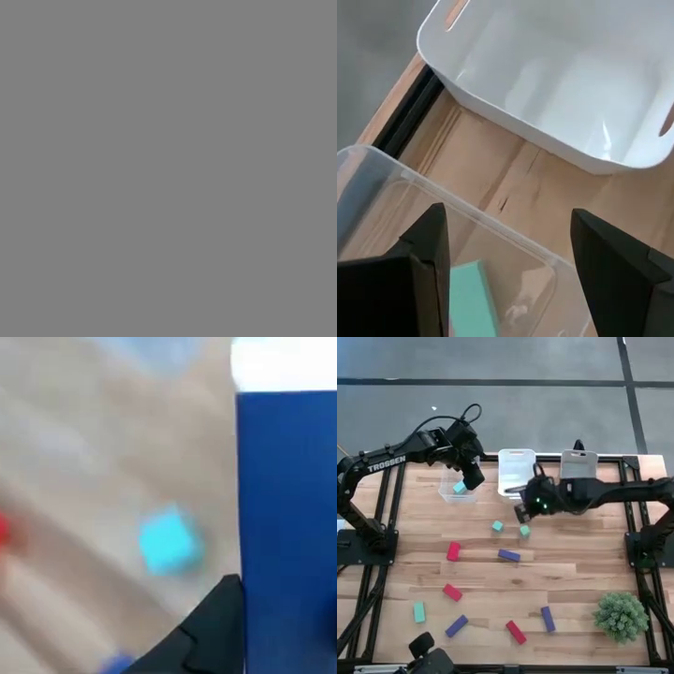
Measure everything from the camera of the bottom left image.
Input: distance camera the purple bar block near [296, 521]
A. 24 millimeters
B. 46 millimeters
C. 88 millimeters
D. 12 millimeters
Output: C.
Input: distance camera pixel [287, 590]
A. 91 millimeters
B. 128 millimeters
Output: A.
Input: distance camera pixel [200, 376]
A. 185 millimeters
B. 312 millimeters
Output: B.
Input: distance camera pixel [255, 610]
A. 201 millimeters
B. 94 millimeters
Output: B.
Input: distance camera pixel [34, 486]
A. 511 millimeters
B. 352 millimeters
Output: B.
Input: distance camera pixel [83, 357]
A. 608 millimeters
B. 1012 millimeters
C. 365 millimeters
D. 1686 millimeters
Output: C.
